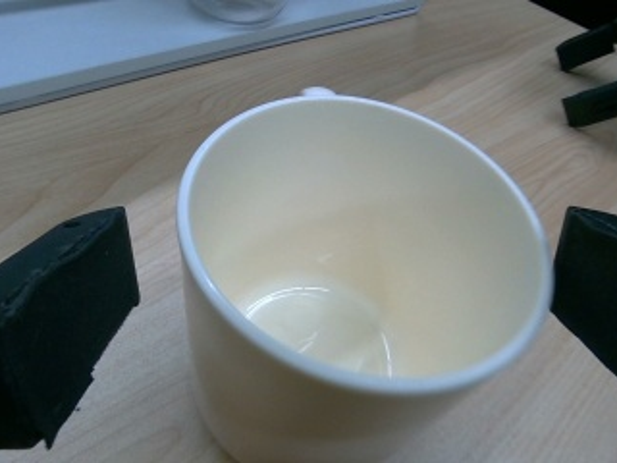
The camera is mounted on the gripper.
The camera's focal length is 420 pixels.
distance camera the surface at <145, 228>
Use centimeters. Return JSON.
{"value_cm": 18.9}
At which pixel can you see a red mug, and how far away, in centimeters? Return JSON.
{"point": null, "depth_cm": null}
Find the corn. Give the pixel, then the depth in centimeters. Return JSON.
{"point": null, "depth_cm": null}
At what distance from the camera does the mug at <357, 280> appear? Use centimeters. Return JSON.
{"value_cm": 15.6}
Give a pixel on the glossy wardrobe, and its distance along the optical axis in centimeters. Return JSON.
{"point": null, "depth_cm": null}
